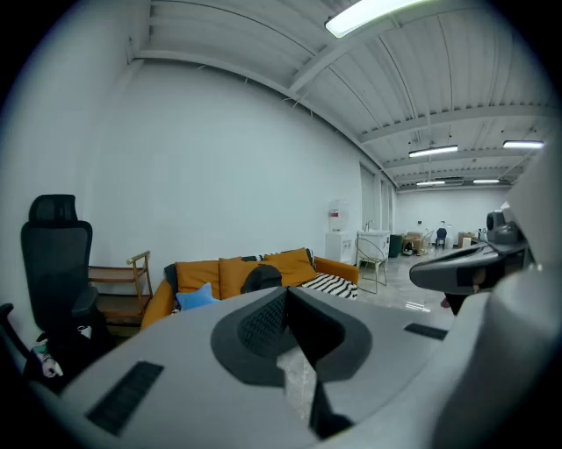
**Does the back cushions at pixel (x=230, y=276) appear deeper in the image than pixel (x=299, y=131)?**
no

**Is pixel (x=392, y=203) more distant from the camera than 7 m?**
no

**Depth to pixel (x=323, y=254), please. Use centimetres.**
188.1 cm

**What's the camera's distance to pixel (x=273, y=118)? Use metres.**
1.333 m

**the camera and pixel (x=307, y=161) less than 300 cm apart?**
yes

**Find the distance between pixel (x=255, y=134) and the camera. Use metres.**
1.228 m

